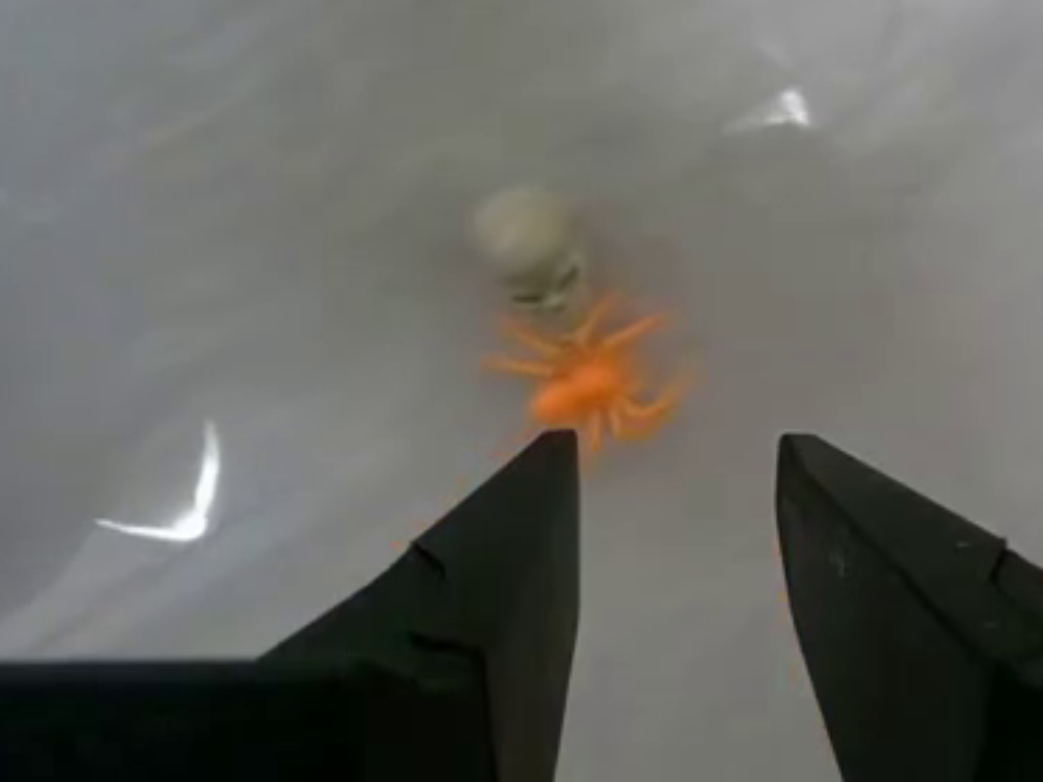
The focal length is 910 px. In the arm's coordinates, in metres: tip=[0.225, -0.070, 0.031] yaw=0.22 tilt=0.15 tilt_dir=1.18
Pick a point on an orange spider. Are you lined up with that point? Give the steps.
Orange spider: pixel (581, 402)
Spot straight below the gripper: (644, 381)
Gap right in the image ≈ -0.010 m
Gap up in the image ≈ -0.003 m
Image right, in the arm's axes = (cos(yaw), sin(yaw)) = (cos(0.22), sin(0.22)) = (0.976, 0.218)
Image up, in the arm's axes = (-sin(yaw), cos(yaw)) = (-0.218, 0.976)
Move = gap right × image right + gap up × image up = -0.010 × (0.976, 0.218) + (-0.003) × (-0.218, 0.976) = (-0.009, -0.005) m
New position = tip + move = (0.225, -0.070) + (-0.009, -0.005) = (0.216, -0.075) m
Distance to move = √((-0.009)² + (-0.005)²) = 0.010 m
Lined up (within 0.02 m)? 0.010 < 0.02, so yes
